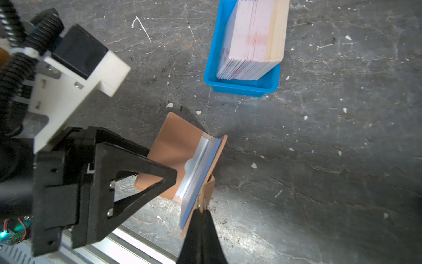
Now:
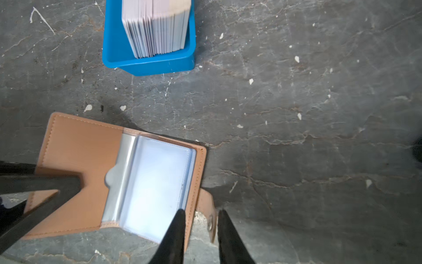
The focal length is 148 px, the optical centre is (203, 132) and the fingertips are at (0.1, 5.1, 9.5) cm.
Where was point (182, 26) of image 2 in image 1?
[267, 69]
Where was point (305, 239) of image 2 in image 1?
[329, 245]
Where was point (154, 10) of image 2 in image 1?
[254, 56]
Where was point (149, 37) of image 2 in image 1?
[239, 69]
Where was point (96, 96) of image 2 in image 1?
[178, 98]
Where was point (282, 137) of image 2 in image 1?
[323, 165]
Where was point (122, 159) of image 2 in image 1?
[197, 154]
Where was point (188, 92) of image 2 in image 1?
[254, 113]
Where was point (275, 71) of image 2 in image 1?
[326, 115]
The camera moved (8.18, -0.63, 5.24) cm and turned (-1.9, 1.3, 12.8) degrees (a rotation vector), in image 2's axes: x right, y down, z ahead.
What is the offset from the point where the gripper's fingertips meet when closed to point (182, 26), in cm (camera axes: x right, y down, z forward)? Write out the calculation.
Match in image 1: (267, 69)
Lens distortion: small
Corrected for the turn = (267, 69) rotated by (1.9, -1.3, -12.8) degrees = (248, 51)
Shift in x = 248 - 182 = 66 px
Pixels from centre = 248 - 203 = 45 px
Depth = (focal length · move right - pixels from centre · move ahead) / shift = (148 · 8.18 - 45 · 5.24) / 66 = (1210.64 - 235.8) / 66 = 974.84 / 66 = 14.8 cm
Right of the camera ≈ -2.1 cm
Down from the camera ≈ -9.9 cm
Offset = (right, down, depth) - fingertips = (-2.1, -9.9, 14.8) - (0.1, 5.1, 9.5) = (-2.2, -15.0, 5.3) cm
Between the fingers? no
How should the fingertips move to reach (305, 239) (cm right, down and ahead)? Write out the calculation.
Match in image 1: (329, 245)
Lens distortion: small
Corrected for the turn = (329, 245) rotated by (1.9, -1.3, -12.8) degrees = (341, 207)
Shift in x = 341 - 305 = 36 px
Pixels from centre = 341 - 203 = 138 px
Depth = (focal length · move right - pixels from centre · move ahead) / shift = (148 · 8.18 - 138 · 5.24) / 36 = (1210.64 - 723.12) / 36 = 487.52 / 36 = 13.5 cm
Right of the camera ≈ 9.4 cm
Down from the camera ≈ 9.1 cm
Offset = (right, down, depth) - fingertips = (9.4, 9.1, 13.5) - (0.1, 5.1, 9.5) = (9.3, 4.0, 4.0) cm
Between the fingers? no
